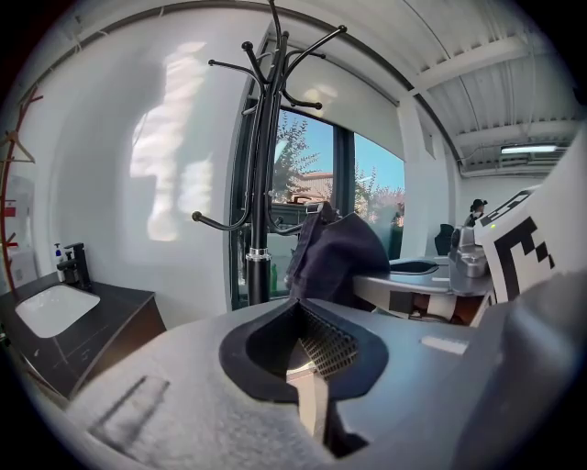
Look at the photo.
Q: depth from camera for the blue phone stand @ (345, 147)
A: I can't spot any blue phone stand.
Q: Depth estimate for the spot at pixel (204, 229), please.
A: 43.7 cm
Q: Estimate the true distance between the stand @ (262, 184) and the spot at pixel (241, 164).
A: 55.5 cm
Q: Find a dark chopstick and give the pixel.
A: I don't see the dark chopstick anywhere in the frame.
